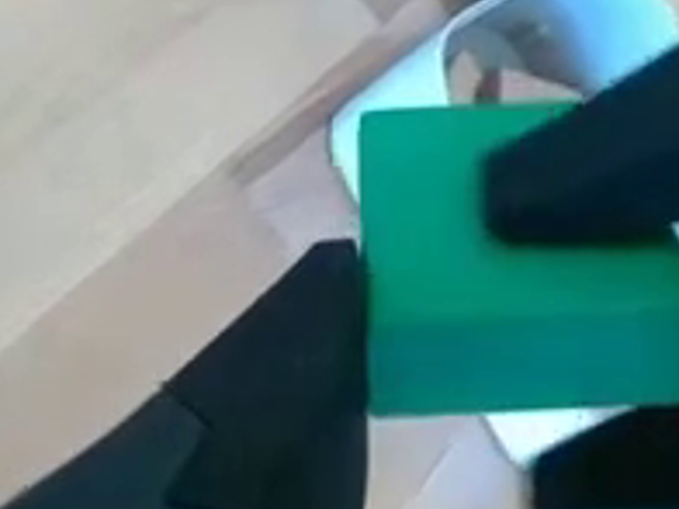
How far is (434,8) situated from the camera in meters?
0.496

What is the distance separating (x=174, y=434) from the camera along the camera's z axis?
72 mm

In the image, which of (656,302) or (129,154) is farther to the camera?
(129,154)

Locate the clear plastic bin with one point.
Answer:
(597, 29)

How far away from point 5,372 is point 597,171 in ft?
0.948

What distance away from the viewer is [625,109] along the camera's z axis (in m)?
0.103

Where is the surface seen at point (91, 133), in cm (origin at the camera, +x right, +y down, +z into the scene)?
(-8.4, -4.3, 39.0)

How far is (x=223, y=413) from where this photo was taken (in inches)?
2.91

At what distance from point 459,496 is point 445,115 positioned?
0.341m

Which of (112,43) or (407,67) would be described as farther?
(407,67)

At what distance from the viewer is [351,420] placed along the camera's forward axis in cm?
9.0

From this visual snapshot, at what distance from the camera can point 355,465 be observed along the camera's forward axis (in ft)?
0.309

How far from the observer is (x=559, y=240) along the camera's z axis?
10.4 cm

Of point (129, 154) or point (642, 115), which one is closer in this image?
point (642, 115)

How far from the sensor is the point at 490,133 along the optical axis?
0.117 m

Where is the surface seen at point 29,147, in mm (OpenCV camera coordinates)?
(-102, -36, 378)

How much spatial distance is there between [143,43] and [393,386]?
331 millimetres
